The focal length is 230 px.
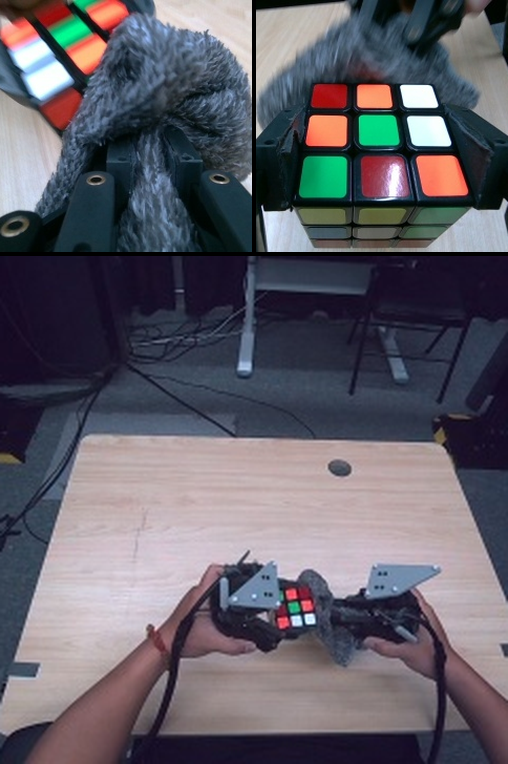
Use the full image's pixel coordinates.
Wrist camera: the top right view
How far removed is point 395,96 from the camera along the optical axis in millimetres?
104

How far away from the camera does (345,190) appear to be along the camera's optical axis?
76 millimetres

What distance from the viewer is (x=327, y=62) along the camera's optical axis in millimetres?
117

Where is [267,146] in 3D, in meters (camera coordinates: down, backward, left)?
(0.006, -0.065, 0.034)

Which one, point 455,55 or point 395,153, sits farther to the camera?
point 455,55

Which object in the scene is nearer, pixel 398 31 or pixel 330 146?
pixel 330 146

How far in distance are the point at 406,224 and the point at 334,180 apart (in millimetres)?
34

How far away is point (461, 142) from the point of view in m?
0.088

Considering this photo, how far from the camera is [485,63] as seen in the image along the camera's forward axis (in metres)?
0.293

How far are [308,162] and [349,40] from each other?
6.8 centimetres

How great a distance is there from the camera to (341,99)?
99mm

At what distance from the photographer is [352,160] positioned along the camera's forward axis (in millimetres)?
84

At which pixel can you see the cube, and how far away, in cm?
[378,142], 8.9 cm

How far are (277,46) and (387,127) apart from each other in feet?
1.118

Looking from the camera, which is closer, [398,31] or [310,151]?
[310,151]

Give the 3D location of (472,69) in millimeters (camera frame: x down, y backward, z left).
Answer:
(-68, -287, -109)

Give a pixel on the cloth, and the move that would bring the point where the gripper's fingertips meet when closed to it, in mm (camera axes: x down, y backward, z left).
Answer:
(367, 58), offset (-37, -7, 6)

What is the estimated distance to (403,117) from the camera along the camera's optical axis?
3.83 inches

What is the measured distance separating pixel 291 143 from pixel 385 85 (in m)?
0.064
